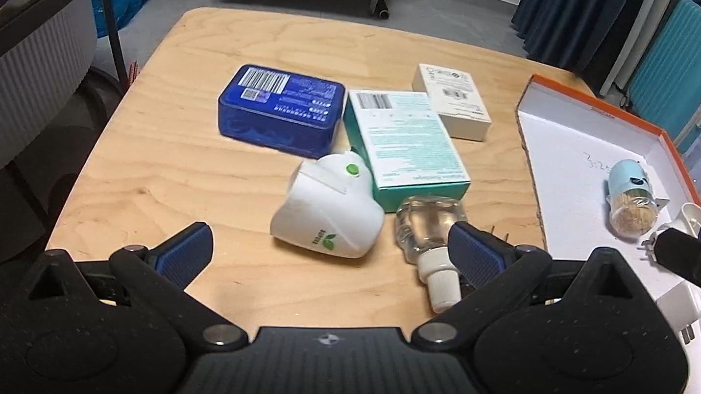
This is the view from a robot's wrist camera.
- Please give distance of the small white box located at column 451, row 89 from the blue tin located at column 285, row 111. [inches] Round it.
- Estimated: 6 inches.
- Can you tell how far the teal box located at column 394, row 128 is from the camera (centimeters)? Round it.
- I'd estimate 27 centimeters.
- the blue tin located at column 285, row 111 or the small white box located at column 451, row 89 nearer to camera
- That would be the blue tin.
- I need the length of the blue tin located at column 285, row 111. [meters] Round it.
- I'd guess 0.09 meters.
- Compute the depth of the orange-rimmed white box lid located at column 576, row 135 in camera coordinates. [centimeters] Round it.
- It's 36 centimeters away.
